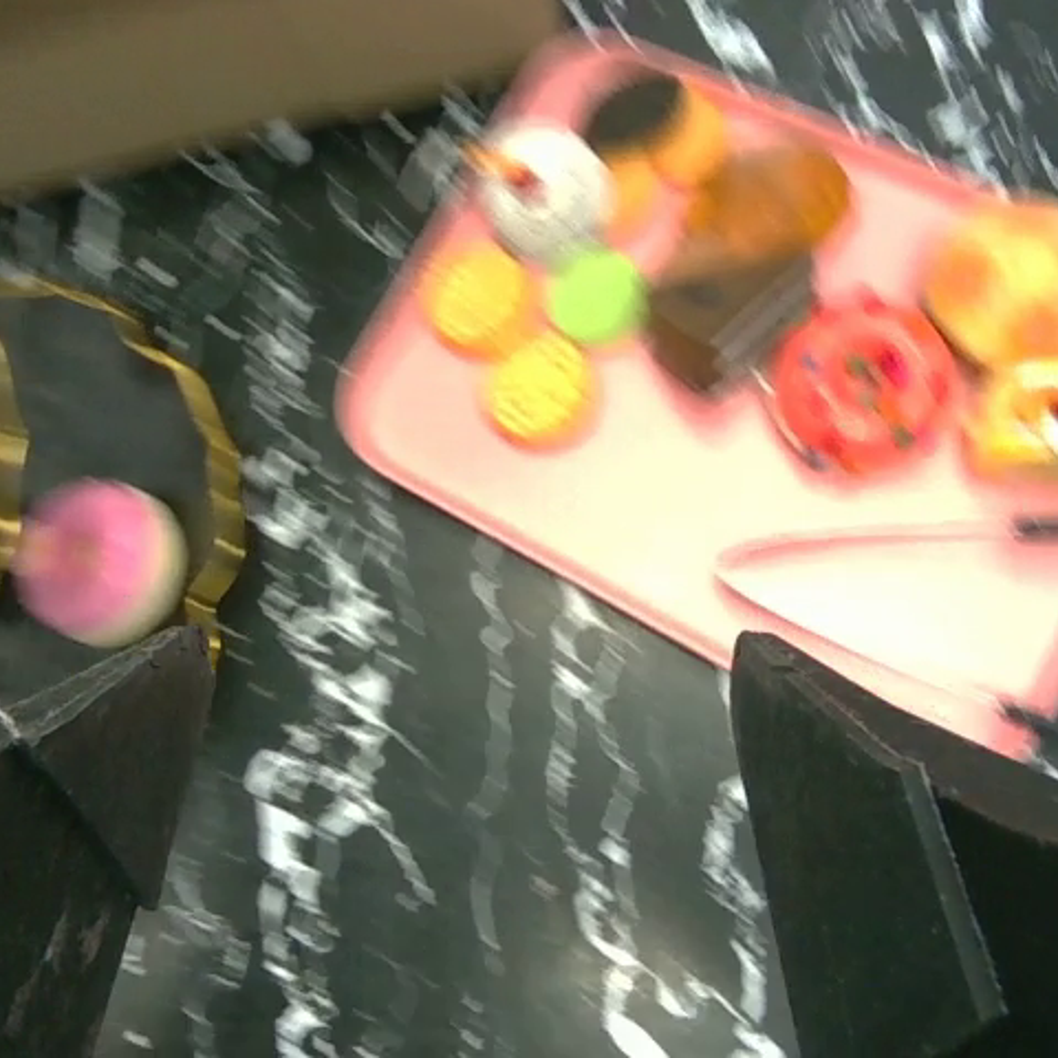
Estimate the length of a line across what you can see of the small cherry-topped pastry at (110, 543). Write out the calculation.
True size ≈ 6.7 cm
Edge pixels: (64, 636), (137, 490)
Apparent size = √((137 − 64)² + (636 − 490)²) = 163 px
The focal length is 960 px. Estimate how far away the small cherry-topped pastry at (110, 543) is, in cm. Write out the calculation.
Distance = focal length × true size / apparent size = 960 × 6.7 / 163 = 39.5 cm
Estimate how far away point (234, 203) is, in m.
0.463
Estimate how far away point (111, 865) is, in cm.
11.6
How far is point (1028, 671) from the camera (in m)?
0.358
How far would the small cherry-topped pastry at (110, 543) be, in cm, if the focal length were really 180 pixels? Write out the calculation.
Distance = focal length × true size / apparent size = 180 × 6.7 / 163 = 7.4 cm
